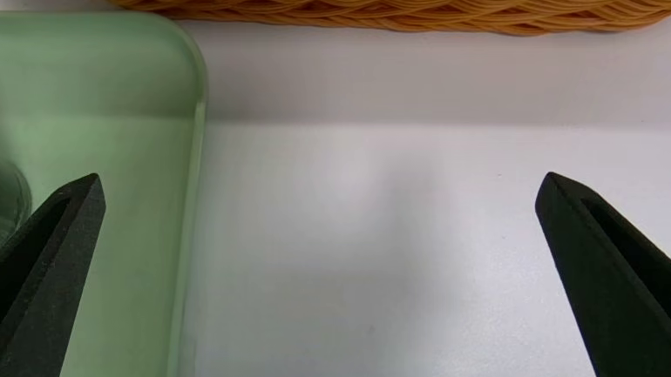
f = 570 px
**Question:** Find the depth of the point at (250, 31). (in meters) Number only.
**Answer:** 0.244

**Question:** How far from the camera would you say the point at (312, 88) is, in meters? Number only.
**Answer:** 0.236

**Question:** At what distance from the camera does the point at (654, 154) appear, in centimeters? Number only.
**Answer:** 22.8

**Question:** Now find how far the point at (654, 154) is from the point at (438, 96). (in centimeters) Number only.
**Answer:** 8.3

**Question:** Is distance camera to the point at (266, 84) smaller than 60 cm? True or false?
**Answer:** true

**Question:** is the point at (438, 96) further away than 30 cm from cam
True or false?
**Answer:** false

